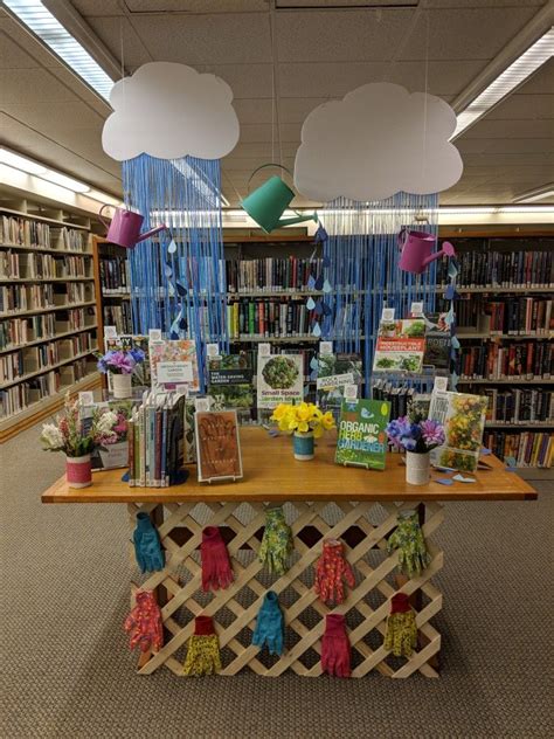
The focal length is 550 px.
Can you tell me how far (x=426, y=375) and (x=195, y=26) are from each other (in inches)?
75.4

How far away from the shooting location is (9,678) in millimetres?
2016

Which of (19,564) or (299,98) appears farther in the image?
(299,98)

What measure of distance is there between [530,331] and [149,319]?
2.77 metres

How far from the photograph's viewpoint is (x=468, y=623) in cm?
231

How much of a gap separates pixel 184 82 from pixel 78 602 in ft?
7.61

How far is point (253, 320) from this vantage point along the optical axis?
3.92 m

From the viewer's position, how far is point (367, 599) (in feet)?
8.13

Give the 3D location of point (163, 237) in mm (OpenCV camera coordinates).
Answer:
(-527, -608, 2523)

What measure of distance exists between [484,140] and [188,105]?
3.41 m

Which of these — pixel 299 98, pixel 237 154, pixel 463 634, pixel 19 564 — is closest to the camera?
pixel 463 634

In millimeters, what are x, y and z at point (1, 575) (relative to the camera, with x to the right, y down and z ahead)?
(-1374, 1030, 2727)

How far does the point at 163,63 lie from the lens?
2.23m

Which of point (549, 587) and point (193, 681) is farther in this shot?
point (549, 587)

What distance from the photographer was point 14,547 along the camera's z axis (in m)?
3.01

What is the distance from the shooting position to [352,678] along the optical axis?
1.99m

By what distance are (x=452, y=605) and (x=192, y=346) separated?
1.63 meters

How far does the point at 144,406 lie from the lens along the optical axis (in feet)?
6.21

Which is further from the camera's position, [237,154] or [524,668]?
[237,154]

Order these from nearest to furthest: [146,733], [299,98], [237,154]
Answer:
[146,733], [299,98], [237,154]

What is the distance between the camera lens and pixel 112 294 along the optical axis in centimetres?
373

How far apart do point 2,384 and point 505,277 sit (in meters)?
4.44

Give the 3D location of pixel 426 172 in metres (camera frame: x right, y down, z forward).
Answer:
(0.66, -0.87, 2.42)
